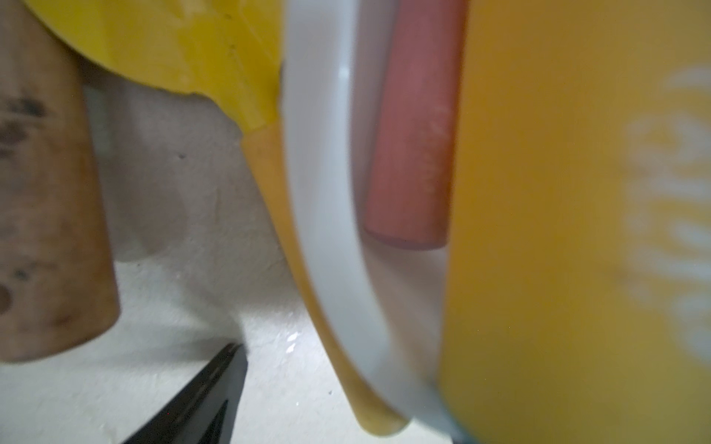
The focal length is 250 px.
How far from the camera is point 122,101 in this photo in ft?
0.23

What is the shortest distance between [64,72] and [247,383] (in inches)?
4.22

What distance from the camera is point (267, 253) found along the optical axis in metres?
0.09

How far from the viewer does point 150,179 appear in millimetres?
75

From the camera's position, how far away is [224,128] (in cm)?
7.7

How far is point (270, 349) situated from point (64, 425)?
7.3cm

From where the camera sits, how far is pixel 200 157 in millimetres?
77

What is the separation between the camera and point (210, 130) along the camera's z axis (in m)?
0.08

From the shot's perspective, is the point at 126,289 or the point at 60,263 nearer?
the point at 60,263

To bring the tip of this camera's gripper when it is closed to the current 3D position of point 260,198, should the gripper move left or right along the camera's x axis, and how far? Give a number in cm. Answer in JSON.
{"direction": "left", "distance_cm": 2.8}

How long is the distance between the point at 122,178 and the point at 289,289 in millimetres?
61

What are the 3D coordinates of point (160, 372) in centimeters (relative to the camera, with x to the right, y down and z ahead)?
(-6.7, 5.4, 9.1)

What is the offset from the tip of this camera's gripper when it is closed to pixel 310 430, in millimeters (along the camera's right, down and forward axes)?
(-15, 42, 18)

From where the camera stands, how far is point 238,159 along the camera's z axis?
0.263 feet

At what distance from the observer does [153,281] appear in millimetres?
82

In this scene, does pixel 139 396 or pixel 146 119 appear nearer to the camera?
pixel 146 119

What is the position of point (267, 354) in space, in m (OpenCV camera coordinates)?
(-0.031, 0.052, 0.099)

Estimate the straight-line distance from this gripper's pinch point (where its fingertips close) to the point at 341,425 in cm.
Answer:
4.8

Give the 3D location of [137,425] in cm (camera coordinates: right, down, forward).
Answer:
(-7.8, 7.5, 9.4)

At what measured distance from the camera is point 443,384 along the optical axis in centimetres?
5.0

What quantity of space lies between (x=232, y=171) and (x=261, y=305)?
47mm

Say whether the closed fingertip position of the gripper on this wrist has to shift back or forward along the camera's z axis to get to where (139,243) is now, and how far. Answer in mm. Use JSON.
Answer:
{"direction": "back", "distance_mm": 17}

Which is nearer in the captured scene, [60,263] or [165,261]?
[60,263]

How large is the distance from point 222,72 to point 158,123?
0.079 ft
